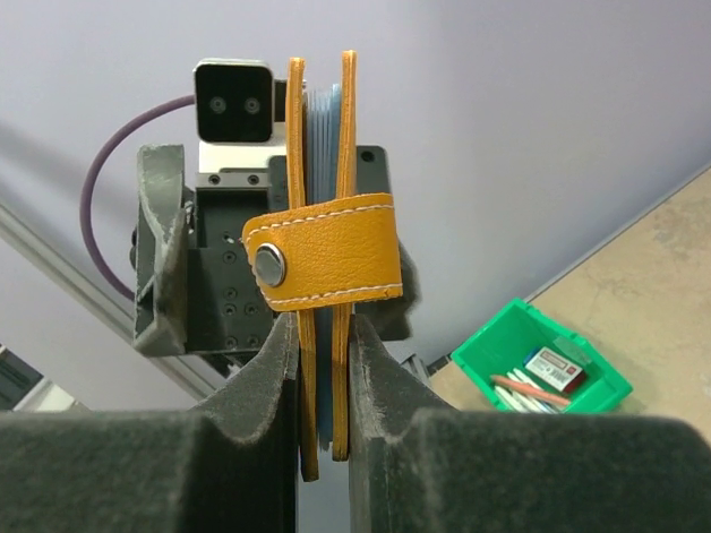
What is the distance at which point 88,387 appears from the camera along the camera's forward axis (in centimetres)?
94.4

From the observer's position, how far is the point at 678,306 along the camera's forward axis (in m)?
0.592

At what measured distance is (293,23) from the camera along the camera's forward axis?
0.647m

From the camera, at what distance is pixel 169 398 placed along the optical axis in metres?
0.964

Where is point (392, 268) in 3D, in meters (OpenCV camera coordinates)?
(0.008, 0.001, 0.108)

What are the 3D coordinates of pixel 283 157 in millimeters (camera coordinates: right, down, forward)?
(-39, -58, 260)

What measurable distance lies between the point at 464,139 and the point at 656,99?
0.946 ft

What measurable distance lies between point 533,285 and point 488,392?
310 millimetres

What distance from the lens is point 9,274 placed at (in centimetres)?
82.5

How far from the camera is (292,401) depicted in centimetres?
8.1

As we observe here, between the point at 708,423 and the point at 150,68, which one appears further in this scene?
the point at 150,68

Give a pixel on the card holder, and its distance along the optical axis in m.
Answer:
[323,259], 0.107 m

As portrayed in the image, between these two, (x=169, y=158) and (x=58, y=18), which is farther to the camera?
(x=58, y=18)

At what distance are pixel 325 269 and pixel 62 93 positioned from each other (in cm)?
70.5

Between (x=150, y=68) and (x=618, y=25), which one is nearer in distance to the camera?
(x=150, y=68)

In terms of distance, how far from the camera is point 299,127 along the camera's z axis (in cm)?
11.6

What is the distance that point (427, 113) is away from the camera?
71.1 centimetres

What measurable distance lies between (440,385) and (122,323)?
50.8cm
